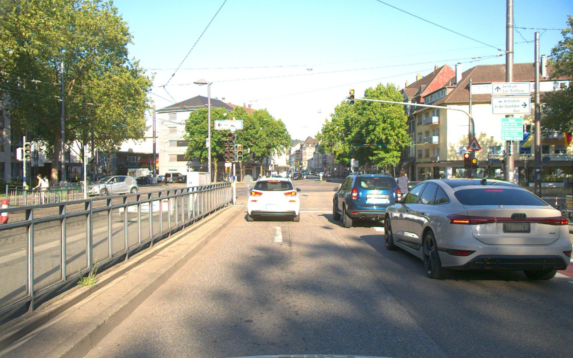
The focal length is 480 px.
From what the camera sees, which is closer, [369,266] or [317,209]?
[369,266]

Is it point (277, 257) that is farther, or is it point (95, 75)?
point (95, 75)

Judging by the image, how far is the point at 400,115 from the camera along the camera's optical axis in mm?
72962

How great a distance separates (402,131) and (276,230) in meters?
62.9

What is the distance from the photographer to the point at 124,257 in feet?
24.7

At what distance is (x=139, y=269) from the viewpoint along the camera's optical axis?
7.21 metres

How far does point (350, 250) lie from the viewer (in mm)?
10076

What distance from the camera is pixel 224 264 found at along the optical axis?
8.37 metres

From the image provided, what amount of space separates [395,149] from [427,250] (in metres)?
70.7

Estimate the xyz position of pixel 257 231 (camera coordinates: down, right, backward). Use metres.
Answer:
(1.48, -0.95, -13.39)

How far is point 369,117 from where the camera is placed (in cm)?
7373

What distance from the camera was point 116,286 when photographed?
20.0 ft

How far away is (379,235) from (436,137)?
61362mm

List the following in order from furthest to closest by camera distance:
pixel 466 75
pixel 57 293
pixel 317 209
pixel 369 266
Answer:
pixel 466 75 → pixel 317 209 → pixel 369 266 → pixel 57 293

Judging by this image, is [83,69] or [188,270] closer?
[188,270]

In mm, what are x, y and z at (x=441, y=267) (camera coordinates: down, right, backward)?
(1296, 2234, -7162)

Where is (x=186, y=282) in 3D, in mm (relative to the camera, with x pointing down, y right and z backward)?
(1471, -1528, -7007)

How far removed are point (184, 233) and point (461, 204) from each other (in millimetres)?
6503

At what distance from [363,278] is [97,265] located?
12.4ft

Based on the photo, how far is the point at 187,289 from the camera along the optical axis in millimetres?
6662

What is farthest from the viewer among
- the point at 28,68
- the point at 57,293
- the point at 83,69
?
the point at 83,69

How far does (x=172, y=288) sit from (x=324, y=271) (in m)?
2.55

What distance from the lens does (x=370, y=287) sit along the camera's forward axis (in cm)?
673
